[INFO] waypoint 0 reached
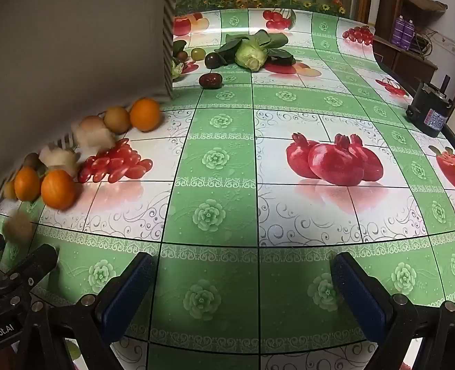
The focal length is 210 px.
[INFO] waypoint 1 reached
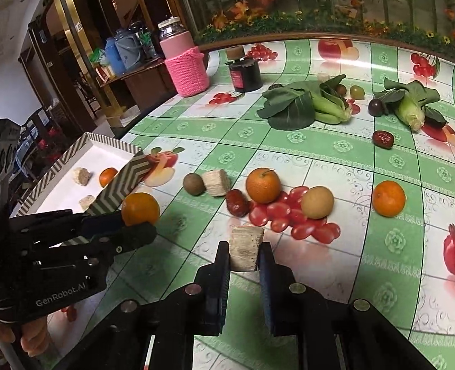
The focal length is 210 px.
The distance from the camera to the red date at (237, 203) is 18.5 centimeters.
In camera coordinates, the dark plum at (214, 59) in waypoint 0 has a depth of 27.4 centimeters.
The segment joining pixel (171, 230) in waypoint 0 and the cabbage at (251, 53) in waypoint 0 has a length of 25.1 centimeters.
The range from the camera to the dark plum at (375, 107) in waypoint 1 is 23.1 centimeters.
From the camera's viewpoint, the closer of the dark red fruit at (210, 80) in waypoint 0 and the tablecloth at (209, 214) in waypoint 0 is the tablecloth.
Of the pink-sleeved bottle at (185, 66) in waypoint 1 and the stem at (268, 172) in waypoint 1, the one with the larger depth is the pink-sleeved bottle.
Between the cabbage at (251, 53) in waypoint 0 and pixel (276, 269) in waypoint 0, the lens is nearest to pixel (276, 269) in waypoint 0.
